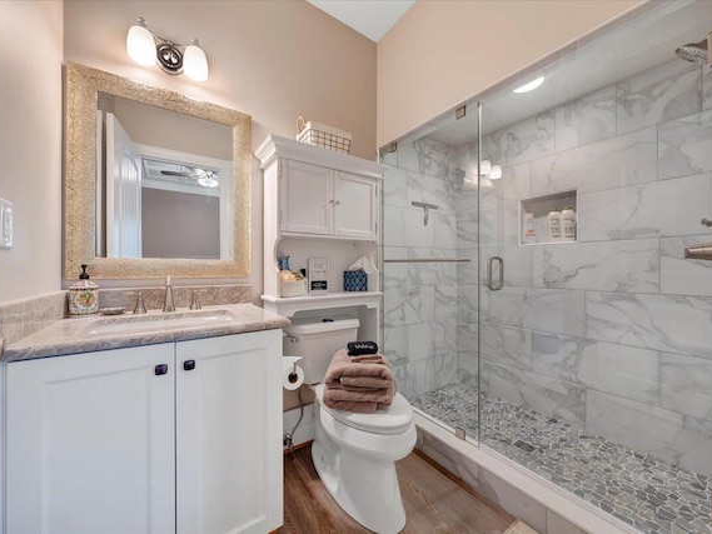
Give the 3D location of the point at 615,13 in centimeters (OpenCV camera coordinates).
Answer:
(96, -95, 114)

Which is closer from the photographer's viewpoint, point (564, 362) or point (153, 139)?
point (153, 139)

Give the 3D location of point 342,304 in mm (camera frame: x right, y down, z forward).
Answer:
(-90, 231, 1822)

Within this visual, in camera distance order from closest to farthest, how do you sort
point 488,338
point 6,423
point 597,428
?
1. point 6,423
2. point 597,428
3. point 488,338

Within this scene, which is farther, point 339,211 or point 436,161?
point 436,161

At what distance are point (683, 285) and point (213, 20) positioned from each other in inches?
114

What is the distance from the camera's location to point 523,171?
2.28 meters

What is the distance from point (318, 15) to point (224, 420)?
2.41 metres

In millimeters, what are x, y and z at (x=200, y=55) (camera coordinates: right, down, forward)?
(-792, -1074, 1473)

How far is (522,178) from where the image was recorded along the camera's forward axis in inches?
89.9

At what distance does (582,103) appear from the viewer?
6.44 ft

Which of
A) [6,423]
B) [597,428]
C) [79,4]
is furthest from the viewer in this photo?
[597,428]

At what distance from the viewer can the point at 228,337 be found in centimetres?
103

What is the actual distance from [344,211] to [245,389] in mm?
1150

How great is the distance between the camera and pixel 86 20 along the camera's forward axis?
1258 millimetres

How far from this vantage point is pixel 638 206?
1.82 metres

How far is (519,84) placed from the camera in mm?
1524

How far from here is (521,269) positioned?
89.0 inches

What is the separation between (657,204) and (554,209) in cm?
52

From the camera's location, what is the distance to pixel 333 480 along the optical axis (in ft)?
4.71

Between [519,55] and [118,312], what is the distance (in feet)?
7.15

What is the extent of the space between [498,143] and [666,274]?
125 cm
